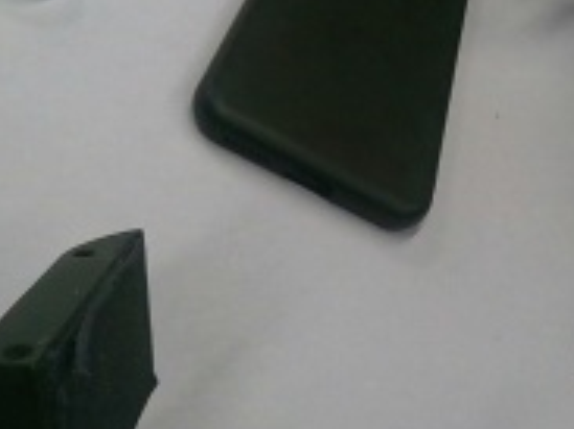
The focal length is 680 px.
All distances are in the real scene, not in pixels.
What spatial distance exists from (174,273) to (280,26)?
0.095 meters

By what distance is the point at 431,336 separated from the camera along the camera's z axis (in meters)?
0.192

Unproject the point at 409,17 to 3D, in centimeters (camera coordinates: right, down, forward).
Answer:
(4.5, -7.2, 25.4)

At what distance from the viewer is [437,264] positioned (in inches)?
8.17

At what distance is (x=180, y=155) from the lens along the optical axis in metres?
0.191

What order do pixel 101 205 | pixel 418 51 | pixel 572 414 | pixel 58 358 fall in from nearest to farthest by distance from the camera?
pixel 58 358 < pixel 101 205 < pixel 572 414 < pixel 418 51

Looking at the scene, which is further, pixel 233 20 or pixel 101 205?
pixel 233 20

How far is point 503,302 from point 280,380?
0.083 m

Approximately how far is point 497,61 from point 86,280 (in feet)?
0.775

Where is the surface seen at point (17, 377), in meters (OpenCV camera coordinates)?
(-0.026, 0.016, 0.065)

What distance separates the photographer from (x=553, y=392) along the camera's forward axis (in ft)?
0.650

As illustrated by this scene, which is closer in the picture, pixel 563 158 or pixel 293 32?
pixel 293 32

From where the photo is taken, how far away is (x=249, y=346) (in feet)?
0.549

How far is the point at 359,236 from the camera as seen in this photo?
0.660 feet

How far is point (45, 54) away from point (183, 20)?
0.157ft

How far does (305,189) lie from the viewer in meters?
0.202

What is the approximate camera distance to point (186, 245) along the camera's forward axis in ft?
0.578

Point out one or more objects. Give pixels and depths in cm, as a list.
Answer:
- black phone case [343,45]: 23.0 cm
